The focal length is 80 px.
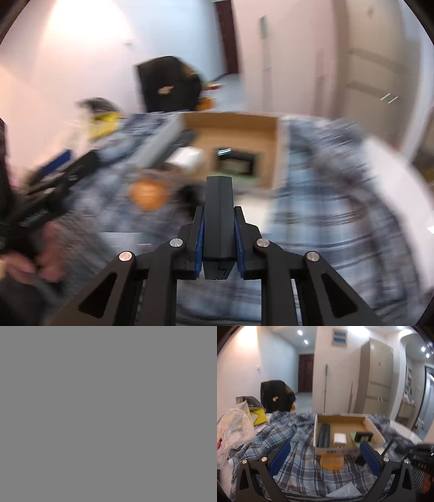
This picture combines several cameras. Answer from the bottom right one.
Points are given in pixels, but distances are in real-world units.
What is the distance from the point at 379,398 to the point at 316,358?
142.3cm

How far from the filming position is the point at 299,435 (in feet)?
0.988

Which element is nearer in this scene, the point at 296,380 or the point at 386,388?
the point at 386,388

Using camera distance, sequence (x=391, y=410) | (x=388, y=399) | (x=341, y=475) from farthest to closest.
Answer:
(x=391, y=410) → (x=388, y=399) → (x=341, y=475)

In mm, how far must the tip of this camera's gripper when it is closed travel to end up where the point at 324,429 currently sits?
187

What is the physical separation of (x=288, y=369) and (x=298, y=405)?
1651mm

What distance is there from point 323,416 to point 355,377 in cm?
155.2

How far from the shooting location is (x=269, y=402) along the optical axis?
46.52 inches

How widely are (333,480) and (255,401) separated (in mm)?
561

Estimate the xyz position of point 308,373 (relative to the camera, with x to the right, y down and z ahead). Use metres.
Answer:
(-0.861, -2.228, 3.802)

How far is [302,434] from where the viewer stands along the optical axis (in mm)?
278

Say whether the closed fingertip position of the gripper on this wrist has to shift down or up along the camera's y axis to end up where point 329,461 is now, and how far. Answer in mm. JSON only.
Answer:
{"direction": "down", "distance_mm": 79}

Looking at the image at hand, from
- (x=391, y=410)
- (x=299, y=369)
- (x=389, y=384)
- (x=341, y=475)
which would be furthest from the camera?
(x=299, y=369)

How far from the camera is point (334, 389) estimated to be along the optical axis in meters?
1.653

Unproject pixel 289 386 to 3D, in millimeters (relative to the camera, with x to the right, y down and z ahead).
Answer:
(-1516, -1336, 3140)

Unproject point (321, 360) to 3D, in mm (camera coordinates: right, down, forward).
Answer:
(-87, -1151, 1383)

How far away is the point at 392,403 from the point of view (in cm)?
135.4

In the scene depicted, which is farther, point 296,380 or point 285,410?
point 296,380

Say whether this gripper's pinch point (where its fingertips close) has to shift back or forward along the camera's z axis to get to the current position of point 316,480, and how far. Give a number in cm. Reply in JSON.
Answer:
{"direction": "forward", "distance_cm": 2.5}

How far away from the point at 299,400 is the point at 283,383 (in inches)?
77.35

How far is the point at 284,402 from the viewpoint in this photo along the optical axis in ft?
4.261

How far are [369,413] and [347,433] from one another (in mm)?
1263

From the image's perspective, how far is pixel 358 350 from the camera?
1.223 meters

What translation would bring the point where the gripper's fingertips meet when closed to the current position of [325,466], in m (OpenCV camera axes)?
(0.000, 0.088, 0.053)

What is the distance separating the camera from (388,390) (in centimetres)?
112.5

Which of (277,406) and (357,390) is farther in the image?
(357,390)

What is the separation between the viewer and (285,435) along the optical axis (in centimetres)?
26.8
